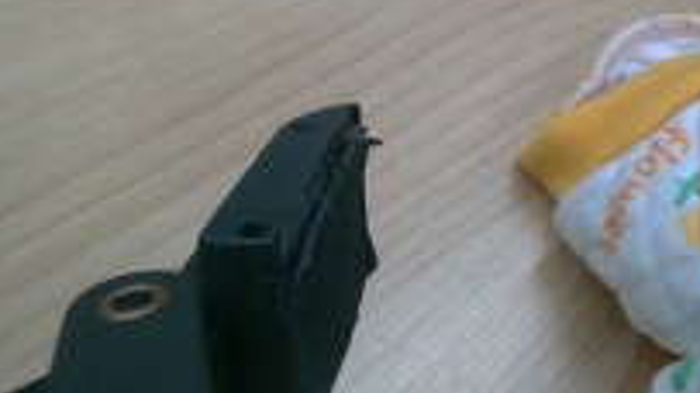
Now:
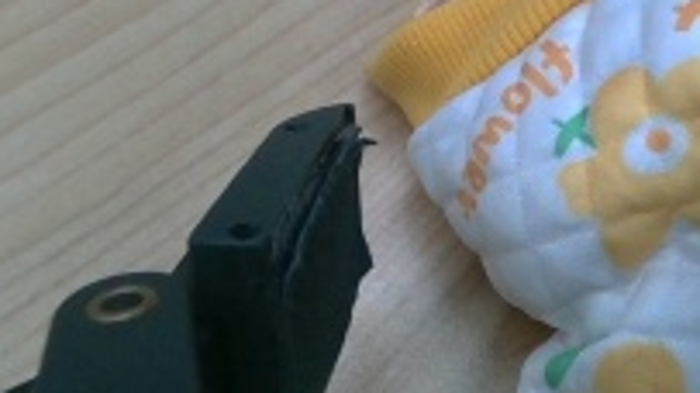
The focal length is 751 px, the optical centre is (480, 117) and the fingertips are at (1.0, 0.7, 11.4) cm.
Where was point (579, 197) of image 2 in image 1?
[695, 235]
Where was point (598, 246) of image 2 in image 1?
out of view
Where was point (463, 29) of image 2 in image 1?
[601, 120]
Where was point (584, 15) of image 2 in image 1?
[699, 107]
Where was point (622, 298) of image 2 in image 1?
out of view
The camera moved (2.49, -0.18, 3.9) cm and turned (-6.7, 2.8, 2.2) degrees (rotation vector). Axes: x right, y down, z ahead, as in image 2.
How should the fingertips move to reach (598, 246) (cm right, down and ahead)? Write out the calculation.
In image 1: out of view, so can't triangulate
Depth by eye ≈ 11.3 cm
Right of the camera = (x − centre x) × depth / focal length = (598 − 480) × 11.3 / 751 = 1.8 cm
Down from the camera = (y − centre y) × depth / focal length = (246 − 117) × 11.3 / 751 = 1.9 cm
Offset = (right, down, depth) − fingertips = (1.8, 1.9, 11.3) − (1.0, 0.7, 11.4) = (0.8, 1.2, -0.1) cm
Would closing now pinch that exact spot? maybe
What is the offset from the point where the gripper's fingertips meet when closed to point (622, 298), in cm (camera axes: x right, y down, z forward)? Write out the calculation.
In image 1: out of view, so can't triangulate
Depth by eye ≈ 11.2 cm
Right of the camera = (x − centre x) × depth / focal length = (622 − 480) × 11.2 / 751 = 2.1 cm
Down from the camera = (y − centre y) × depth / focal length = (298 − 117) × 11.2 / 751 = 2.7 cm
Offset = (right, down, depth) − fingertips = (2.1, 2.7, 11.2) − (1.0, 0.7, 11.4) = (1.1, 2.0, -0.2) cm
Would closing now pinch that exact spot? no
